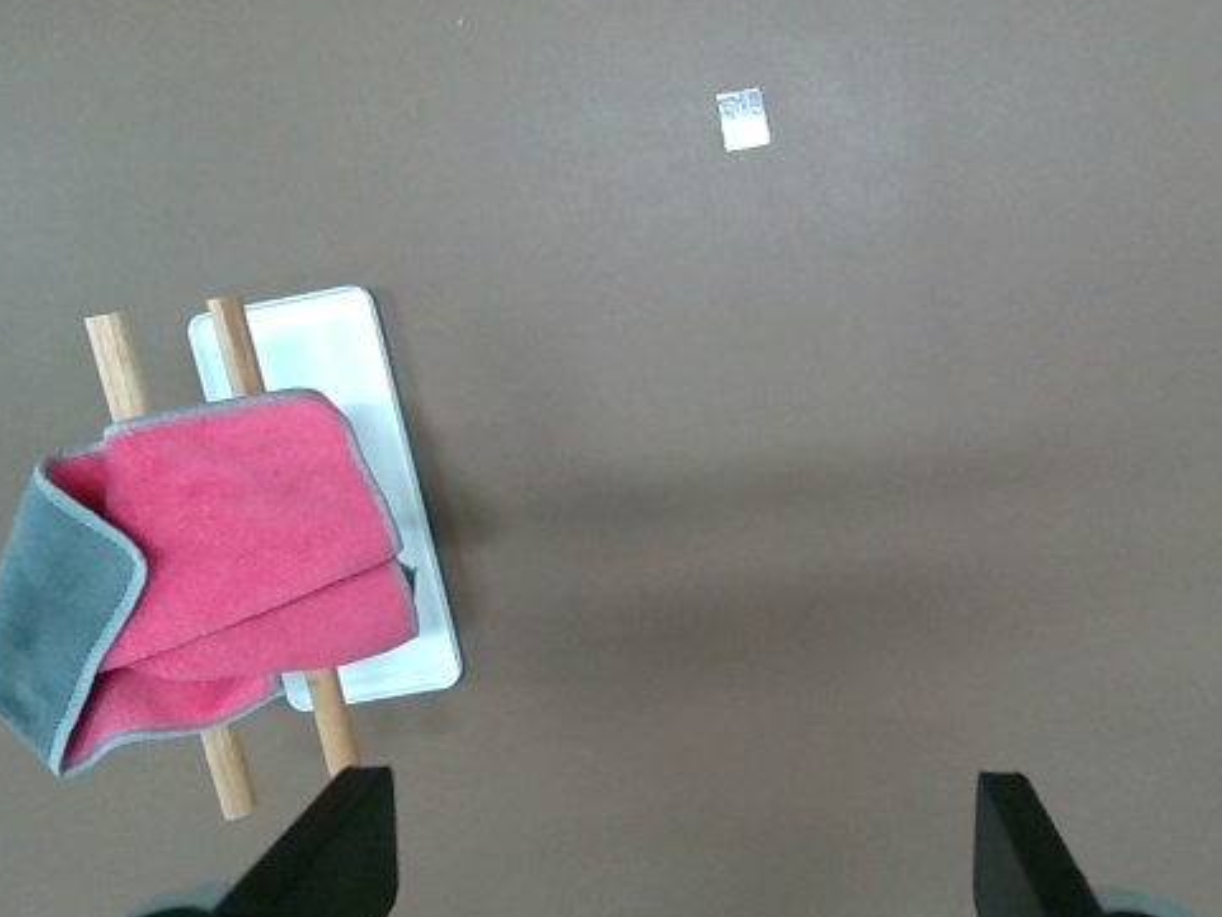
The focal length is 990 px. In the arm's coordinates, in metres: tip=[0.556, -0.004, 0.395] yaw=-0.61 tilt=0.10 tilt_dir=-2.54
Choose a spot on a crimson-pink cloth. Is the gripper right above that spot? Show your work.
Crimson-pink cloth: at (250, 506)
Going straight down, the gripper lands at: (758, 402)
Gap right in the image ≈ -0.226 m
Gap up in the image ≈ -0.024 m
Image right, in the arm's axes = (cos(yaw), sin(yaw)) = (cos(-0.61), sin(-0.61)) = (0.820, -0.573)
Image up, in the arm's axes = (-sin(yaw), cos(yaw)) = (0.573, 0.820)
Move = gap right × image right + gap up × image up = -0.226 × (0.820, -0.573) + (-0.024) × (0.573, 0.820) = (-0.199, 0.110) m
Target = tip + move = (0.556, -0.004) + (-0.199, 0.110) = (0.357, 0.106) m
Length of the move = √((-0.199)² + 0.110²) = 0.227 m
Lined up (within 0.02 m)? 0.227 ≥ 0.02, so no
